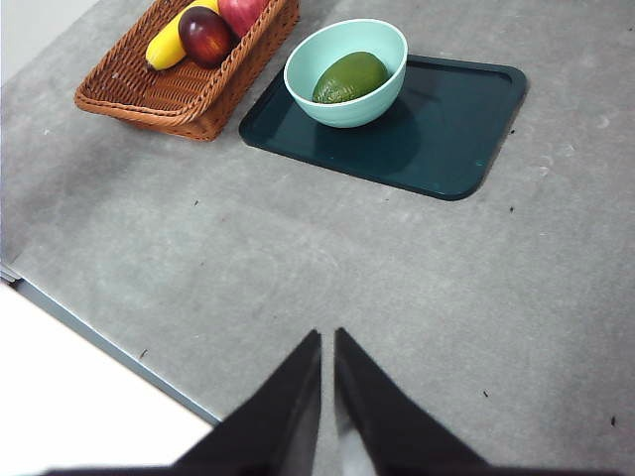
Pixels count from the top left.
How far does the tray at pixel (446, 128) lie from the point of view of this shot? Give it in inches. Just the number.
16.7

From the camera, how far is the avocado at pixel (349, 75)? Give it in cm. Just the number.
42.3

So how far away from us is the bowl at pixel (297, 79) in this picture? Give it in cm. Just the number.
44.5

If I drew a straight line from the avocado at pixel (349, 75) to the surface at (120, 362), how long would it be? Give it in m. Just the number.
0.328

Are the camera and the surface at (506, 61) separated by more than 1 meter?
no

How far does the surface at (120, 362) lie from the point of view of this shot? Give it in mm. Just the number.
383

